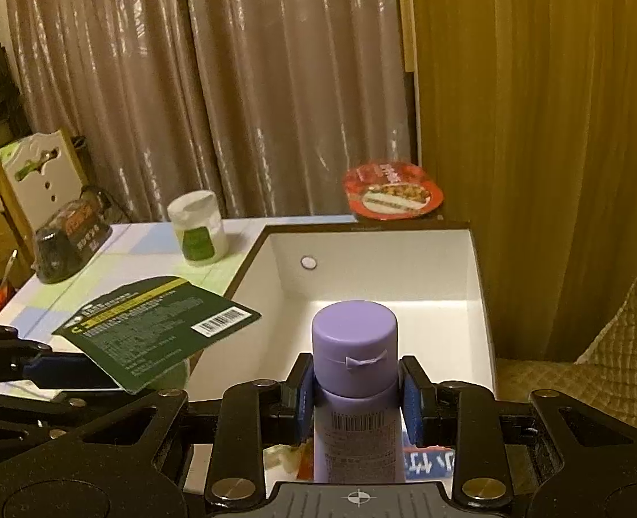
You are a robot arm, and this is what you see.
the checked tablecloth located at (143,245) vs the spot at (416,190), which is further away the checked tablecloth located at (143,245)
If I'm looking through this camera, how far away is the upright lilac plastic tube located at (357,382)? 4.3 inches
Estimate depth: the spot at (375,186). 24.5 inches
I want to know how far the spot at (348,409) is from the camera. 4.4 inches
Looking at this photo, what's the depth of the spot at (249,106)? 62.2 inches
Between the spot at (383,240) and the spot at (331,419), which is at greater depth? the spot at (383,240)
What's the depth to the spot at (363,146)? 61.8 inches
